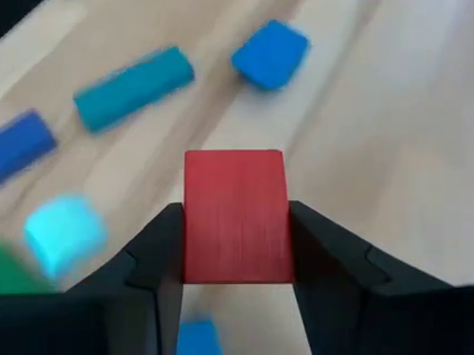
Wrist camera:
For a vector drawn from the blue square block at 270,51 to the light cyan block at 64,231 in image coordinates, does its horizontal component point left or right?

left

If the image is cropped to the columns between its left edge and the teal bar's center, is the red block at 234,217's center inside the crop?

no

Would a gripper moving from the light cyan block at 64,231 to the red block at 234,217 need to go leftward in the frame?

no

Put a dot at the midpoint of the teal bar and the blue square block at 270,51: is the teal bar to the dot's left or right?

left

